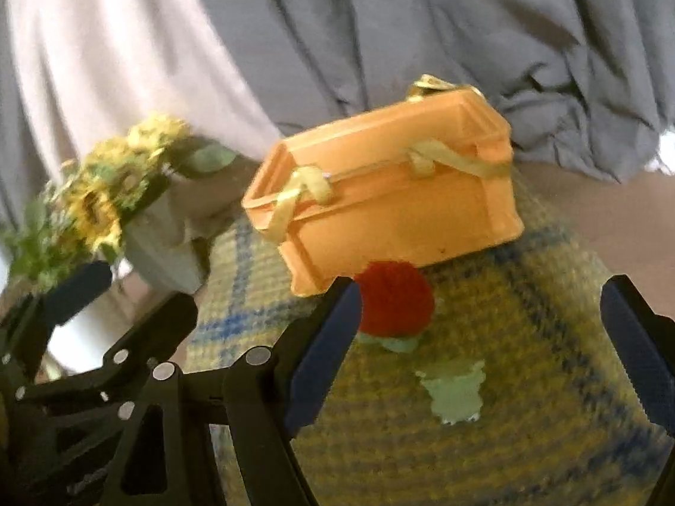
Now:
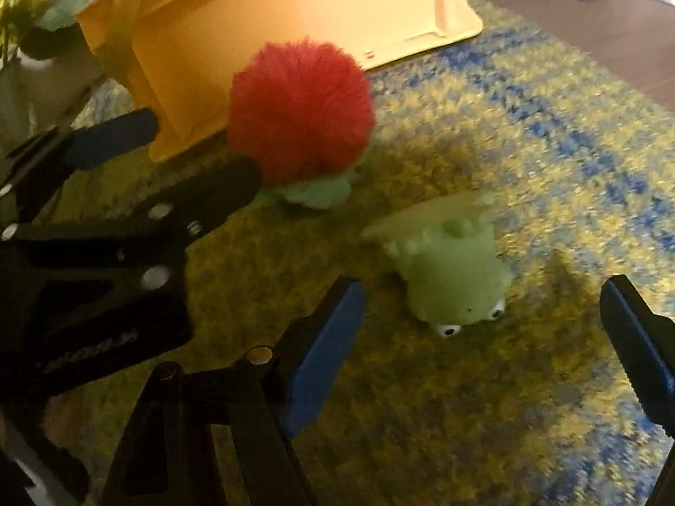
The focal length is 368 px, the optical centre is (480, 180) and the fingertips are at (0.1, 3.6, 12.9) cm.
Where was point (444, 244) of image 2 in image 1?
[448, 386]
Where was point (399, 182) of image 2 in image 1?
[445, 343]
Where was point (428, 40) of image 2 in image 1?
[483, 241]
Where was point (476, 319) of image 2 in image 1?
[464, 420]
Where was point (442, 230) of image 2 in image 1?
[449, 379]
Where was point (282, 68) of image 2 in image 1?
[379, 276]
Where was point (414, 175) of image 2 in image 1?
[454, 340]
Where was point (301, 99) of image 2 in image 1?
[390, 298]
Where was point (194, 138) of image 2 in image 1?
[324, 287]
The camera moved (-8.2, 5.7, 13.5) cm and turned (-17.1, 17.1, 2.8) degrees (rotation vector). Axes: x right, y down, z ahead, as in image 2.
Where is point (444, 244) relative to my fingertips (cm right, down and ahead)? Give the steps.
In image 1: (448, 386)
Lens distortion: large, but it mostly cancels out here
Corrected for the turn = (448, 386) rotated by (17.1, -17.1, -2.8) degrees = (348, 271)
Disparity in x = 348 - 444 = -96 px
Pixels from centre = 348 - 480 = -132 px
Depth = (focal length * move right - pixels from centre * move ahead) / disparity = (368 * (-8.2) - (-132) * 13.5) / (-96) = (-3017.6 - (-1782)) / (-96) = -1235.6 / (-96) = 12.9 cm
Right of the camera = (x - centre x) * depth / focal length = (444 - 480) * 12.9 / 368 = -1.3 cm
Down from the camera = (y - centre y) * depth / focal length = (244 - 180) * 12.9 / 368 = 2.2 cm
Offset = (right, down, depth) - fingertips = (-1.3, 2.2, 12.9) - (0.1, 3.6, 12.9) = (-1.4, -1.4, 0.0) cm
Between the fingers? maybe
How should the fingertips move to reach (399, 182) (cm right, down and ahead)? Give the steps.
In image 1: (445, 343)
Lens distortion: small
Corrected for the turn = (445, 343) rotated by (17.1, -17.1, -2.8) degrees = (340, 234)
Disparity in x = 340 - 399 = -59 px
Pixels from centre = 340 - 480 = -140 px
Depth = (focal length * move right - pixels from centre * move ahead) / disparity = (368 * (-8.2) - (-140) * 13.5) / (-59) = (-3017.6 - (-1890)) / (-59) = -1127.6 / (-59) = 19.1 cm
Right of the camera = (x - centre x) * depth / focal length = (399 - 480) * 19.1 / 368 = -4.2 cm
Down from the camera = (y - centre y) * depth / focal length = (182 - 180) * 19.1 / 368 = 0.1 cm
Offset = (right, down, depth) - fingertips = (-4.2, 0.1, 19.1) - (0.1, 3.6, 12.9) = (-4.3, -3.5, 6.2) cm
Between the fingers? no
